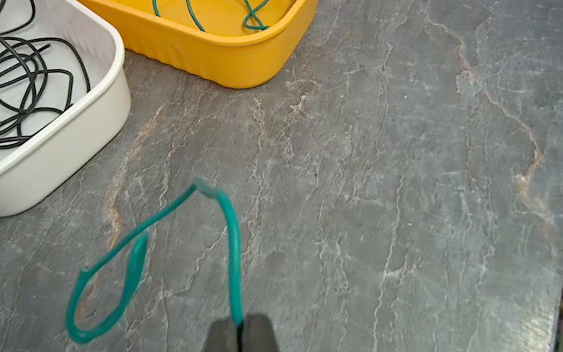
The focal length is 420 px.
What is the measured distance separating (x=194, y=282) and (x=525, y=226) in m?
0.217

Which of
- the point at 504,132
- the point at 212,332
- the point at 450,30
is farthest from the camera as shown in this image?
the point at 450,30

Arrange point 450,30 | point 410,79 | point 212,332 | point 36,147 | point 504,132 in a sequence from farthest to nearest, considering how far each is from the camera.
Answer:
1. point 450,30
2. point 410,79
3. point 504,132
4. point 36,147
5. point 212,332

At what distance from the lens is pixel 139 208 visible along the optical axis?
30.8cm

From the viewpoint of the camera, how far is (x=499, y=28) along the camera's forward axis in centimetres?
39.6

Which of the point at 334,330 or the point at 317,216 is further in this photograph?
the point at 317,216

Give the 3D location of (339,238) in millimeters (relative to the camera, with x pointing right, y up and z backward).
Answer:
(36, -36, -298)

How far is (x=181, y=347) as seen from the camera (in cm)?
26.5

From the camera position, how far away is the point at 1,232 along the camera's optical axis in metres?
0.298

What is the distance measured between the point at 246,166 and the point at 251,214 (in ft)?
0.123

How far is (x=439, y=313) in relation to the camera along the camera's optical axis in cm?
27.7

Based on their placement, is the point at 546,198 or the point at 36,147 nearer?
the point at 36,147

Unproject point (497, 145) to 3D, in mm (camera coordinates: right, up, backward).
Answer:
(157, 24, -335)

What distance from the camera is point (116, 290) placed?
0.279m

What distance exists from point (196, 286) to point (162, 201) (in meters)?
0.065

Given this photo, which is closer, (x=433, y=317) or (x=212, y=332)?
(x=212, y=332)

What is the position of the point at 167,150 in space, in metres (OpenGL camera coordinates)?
(-0.092, 0.020, -0.332)

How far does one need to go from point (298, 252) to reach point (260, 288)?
0.033 metres

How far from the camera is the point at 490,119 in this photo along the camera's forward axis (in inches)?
13.61

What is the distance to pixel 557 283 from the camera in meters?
0.286

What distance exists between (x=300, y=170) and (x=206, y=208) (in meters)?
0.074

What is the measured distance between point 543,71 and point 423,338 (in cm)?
23.7

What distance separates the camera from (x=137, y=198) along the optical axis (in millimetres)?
311
